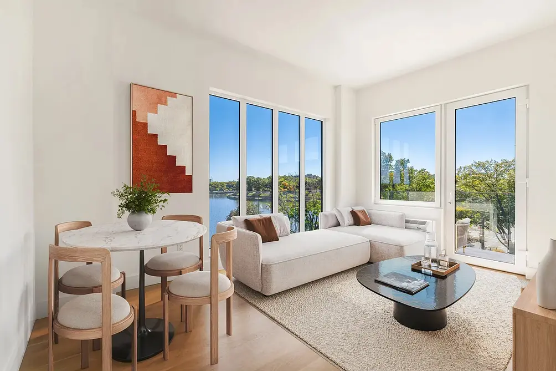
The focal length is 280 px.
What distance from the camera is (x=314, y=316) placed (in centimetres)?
235

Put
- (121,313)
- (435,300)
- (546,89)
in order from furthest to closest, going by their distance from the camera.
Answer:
1. (546,89)
2. (435,300)
3. (121,313)

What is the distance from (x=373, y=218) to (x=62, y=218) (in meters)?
4.16

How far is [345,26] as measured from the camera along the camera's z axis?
3.09 meters

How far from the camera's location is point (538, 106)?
3248 mm

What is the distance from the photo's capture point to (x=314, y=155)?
499cm

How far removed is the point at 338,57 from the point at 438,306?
3289 millimetres

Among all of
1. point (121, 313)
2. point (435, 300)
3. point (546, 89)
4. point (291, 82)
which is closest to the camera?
point (121, 313)

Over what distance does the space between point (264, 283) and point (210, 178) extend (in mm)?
1621

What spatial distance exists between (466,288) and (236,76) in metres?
3.39

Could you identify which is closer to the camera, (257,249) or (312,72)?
(257,249)

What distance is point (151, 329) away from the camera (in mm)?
2107

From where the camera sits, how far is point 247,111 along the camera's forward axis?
4.06 m

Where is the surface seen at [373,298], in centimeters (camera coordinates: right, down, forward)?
(93, 110, 271)

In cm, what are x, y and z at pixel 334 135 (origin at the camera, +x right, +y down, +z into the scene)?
(104, -92, 511)

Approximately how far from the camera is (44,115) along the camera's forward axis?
241 centimetres

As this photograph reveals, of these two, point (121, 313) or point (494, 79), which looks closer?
point (121, 313)

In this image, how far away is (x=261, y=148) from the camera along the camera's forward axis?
13.8 feet

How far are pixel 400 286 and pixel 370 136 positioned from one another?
11.3 ft

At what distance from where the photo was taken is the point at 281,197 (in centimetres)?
446

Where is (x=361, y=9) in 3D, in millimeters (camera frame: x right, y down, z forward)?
(832, -1759, 2777)

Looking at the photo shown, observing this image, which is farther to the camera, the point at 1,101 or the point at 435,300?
the point at 435,300

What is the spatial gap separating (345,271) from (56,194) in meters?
3.16
